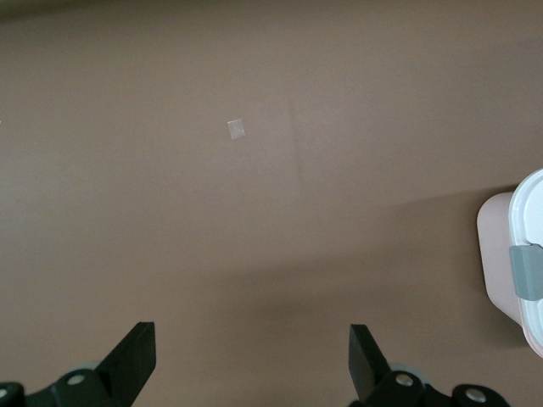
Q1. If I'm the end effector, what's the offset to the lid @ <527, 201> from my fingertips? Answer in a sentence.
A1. Seen from the gripper's frame, the fingertips reach the lid @ <527, 201> by moving 33.2 cm right, 4.7 cm up and 25.7 cm forward.

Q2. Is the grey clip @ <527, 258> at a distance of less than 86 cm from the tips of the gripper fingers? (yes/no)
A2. yes

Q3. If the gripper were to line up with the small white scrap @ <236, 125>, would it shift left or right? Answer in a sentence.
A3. With respect to the fingers, the small white scrap @ <236, 125> is located on the left.

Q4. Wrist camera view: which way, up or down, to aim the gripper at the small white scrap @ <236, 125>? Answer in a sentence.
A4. For pointing at the small white scrap @ <236, 125>, the required shift in the wrist image is up.

